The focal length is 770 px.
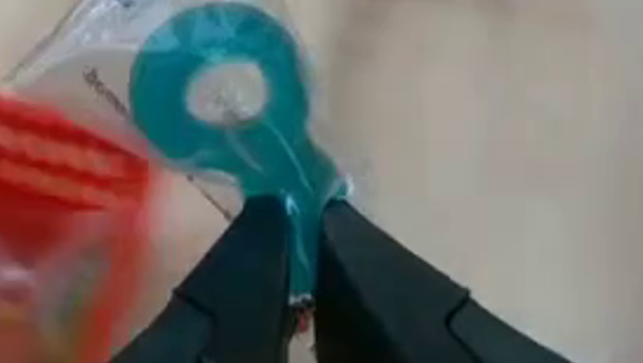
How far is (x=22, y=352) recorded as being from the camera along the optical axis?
0.20 m

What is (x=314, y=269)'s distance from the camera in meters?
0.09

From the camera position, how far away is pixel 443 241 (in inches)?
9.89

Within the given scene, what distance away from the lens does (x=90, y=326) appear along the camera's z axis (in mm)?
205

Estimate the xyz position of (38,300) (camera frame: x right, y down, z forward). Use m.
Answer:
(-0.079, 0.033, 0.210)

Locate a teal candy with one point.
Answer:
[224,102]

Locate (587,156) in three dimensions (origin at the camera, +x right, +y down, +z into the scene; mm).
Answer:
(86, -9, 262)

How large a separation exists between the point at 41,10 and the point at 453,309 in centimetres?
24.1

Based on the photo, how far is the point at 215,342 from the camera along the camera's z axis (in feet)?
0.22

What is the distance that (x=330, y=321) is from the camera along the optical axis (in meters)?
0.09

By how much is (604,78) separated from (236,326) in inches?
9.11

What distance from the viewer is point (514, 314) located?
0.24 m

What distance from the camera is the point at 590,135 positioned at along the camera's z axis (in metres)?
0.26

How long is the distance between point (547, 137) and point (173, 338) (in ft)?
0.71

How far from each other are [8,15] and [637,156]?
0.741 feet
